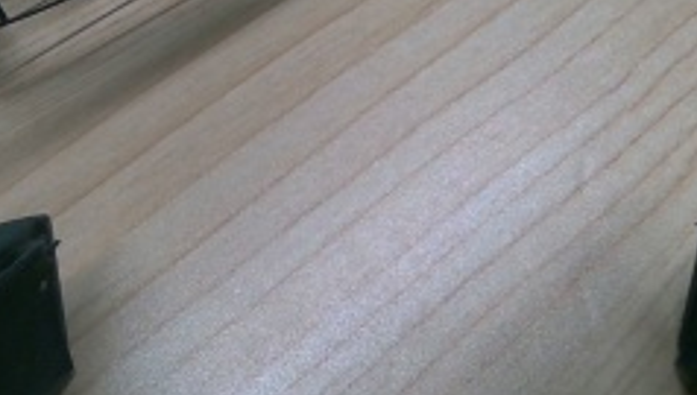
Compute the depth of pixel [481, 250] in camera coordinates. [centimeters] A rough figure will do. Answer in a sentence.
Relative to the camera, pixel [481, 250] sits at a depth of 11 cm.

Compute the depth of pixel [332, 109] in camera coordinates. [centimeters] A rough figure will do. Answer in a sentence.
Relative to the camera, pixel [332, 109] sits at a depth of 12 cm.

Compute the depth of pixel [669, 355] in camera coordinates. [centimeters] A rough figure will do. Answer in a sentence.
Relative to the camera, pixel [669, 355] sits at a depth of 10 cm.

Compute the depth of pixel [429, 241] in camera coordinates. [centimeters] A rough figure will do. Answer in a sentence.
Relative to the camera, pixel [429, 241] sits at a depth of 11 cm.

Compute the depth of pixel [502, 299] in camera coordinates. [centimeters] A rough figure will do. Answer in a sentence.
Relative to the camera, pixel [502, 299] sits at a depth of 10 cm.

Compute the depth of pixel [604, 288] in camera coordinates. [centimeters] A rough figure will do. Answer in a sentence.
Relative to the camera, pixel [604, 288] sits at a depth of 10 cm.

